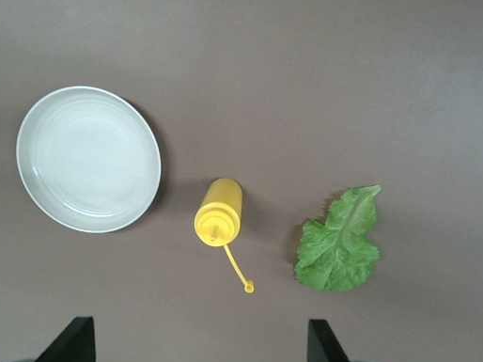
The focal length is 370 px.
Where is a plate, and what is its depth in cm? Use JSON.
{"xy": [87, 153], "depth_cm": 50.3}
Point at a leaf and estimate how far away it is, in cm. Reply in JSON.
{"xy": [335, 255], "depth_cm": 50.1}
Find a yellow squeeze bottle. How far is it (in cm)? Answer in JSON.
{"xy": [219, 212], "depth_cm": 36.5}
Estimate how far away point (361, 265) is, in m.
0.505
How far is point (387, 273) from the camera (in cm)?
52.6
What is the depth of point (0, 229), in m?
0.547
